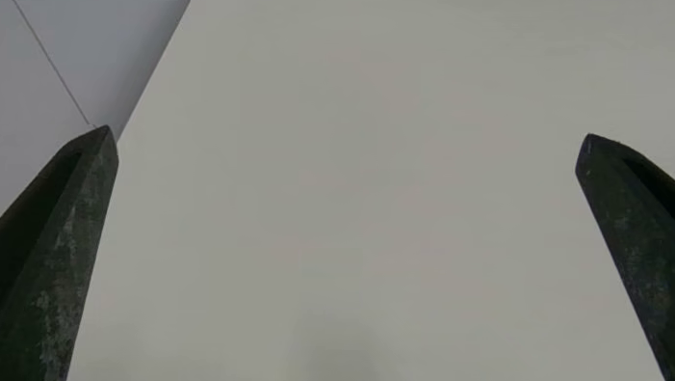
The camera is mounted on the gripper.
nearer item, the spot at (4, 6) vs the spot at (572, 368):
the spot at (572, 368)
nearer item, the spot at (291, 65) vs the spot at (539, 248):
the spot at (539, 248)
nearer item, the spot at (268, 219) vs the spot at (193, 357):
the spot at (193, 357)
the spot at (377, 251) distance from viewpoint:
30.5 centimetres
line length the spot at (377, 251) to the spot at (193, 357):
10.0 centimetres
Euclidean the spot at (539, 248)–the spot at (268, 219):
13.6 centimetres
